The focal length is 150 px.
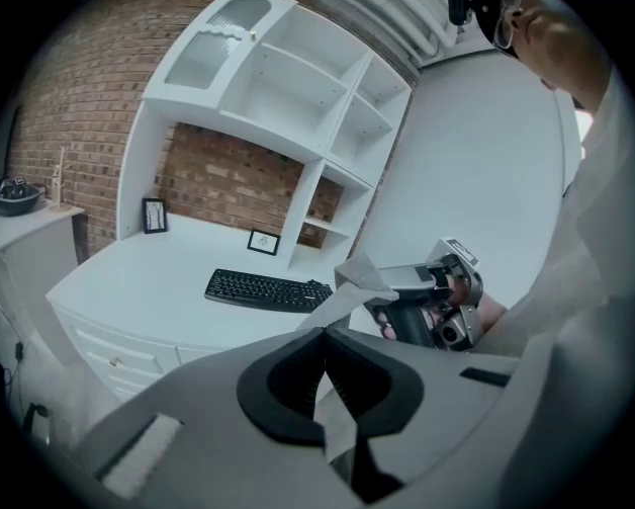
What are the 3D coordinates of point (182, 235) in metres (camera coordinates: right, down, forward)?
(-0.647, -0.091, 0.597)

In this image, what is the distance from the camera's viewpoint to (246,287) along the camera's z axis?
1.458 ft

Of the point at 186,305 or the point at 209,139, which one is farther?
the point at 209,139

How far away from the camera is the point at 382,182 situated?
1.064 metres

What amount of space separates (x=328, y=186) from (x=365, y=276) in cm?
87.5

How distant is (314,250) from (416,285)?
831 mm

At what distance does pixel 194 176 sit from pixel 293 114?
1.918 ft

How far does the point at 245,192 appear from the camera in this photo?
0.743 metres

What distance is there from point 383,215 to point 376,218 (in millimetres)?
63

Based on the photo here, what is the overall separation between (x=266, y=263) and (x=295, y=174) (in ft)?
1.708

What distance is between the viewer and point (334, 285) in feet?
2.422

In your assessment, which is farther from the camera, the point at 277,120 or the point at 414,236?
the point at 414,236

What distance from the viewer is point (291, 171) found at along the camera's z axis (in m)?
0.790

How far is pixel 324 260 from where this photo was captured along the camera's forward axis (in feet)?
2.993

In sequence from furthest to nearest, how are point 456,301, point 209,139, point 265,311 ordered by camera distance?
point 209,139, point 265,311, point 456,301

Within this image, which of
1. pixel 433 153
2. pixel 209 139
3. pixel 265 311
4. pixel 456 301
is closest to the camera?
pixel 456 301

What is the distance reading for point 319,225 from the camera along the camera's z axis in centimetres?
64.7

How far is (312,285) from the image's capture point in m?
0.615

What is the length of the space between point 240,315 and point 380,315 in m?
0.350

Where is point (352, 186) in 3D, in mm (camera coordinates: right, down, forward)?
(187, -367, 773)

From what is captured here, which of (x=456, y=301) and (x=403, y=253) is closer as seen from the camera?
(x=456, y=301)

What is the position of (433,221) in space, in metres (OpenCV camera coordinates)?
(0.640, -0.185, 0.713)

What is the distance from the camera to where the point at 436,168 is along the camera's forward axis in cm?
70.3
